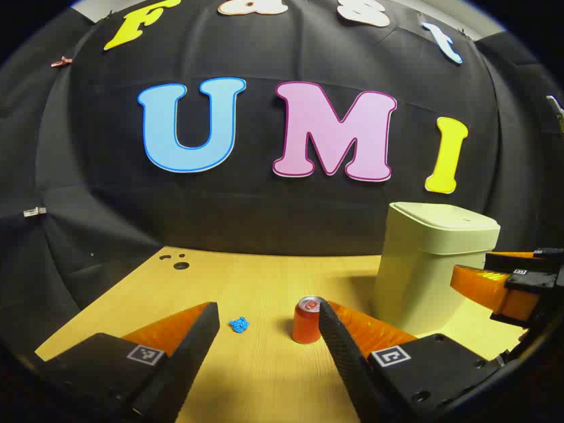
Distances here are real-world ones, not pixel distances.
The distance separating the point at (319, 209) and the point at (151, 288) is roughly 0.567 meters.
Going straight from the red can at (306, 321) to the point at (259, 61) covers 0.739 meters.
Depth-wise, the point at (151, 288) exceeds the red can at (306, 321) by 0.147 meters.
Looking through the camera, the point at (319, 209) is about 0.662 meters away.
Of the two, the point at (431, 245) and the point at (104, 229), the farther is the point at (104, 229).
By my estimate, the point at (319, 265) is 0.722 meters from the camera.
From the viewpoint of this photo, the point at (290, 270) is 0.675 meters away.
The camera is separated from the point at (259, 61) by 0.481 meters.
